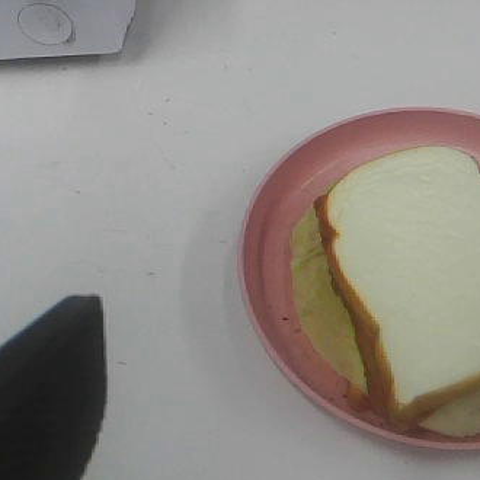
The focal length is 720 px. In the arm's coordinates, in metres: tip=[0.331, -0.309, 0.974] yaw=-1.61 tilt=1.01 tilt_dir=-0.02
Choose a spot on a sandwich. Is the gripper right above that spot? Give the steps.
Sandwich: pixel (429, 274)
Spot straight below the gripper: below the image
Gap right in the image ≈ 0.054 m
Gap up in the image ≈ 0.117 m
Image right, in the arm's axes = (cos(yaw), sin(yaw)) = (cos(-1.61), sin(-1.61)) = (-0.039, -0.999)
Image up, in the arm's axes = (-sin(yaw), cos(yaw)) = (0.999, -0.039)
Move = gap right * image right + gap up * image up = 0.054 * (-0.039, -0.999) + 0.117 * (0.999, -0.039) = (0.115, -0.059) m
Target = tip + move = (0.331, -0.309) + (0.115, -0.059) = (0.446, -0.368) m
Length of the move = sqrt(0.115^2 + (-0.059)^2) = 0.129 m
Lined up (within 0.02 m)? 0.129 >= 0.02, so no
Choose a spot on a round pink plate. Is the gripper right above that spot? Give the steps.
Round pink plate: pixel (265, 233)
Spot straight below the gripper: below the image
Gap right in the image ≈ -0.029 m
Gap up in the image ≈ 0.166 m
Image right, in the arm's axes = (cos(yaw), sin(yaw)) = (cos(-1.61), sin(-1.61)) = (-0.039, -0.999)
Image up, in the arm's axes = (-sin(yaw), cos(yaw)) = (0.999, -0.039)
Move = gap right * image right + gap up * image up = -0.029 * (-0.039, -0.999) + 0.166 * (0.999, -0.039) = (0.167, 0.022) m
Target = tip + move = (0.331, -0.309) + (0.167, 0.022) = (0.498, -0.287) m
Length of the move = sqrt(0.167^2 + 0.022^2) = 0.168 m
Lined up (within 0.02 m)? 0.168 >= 0.02, so no
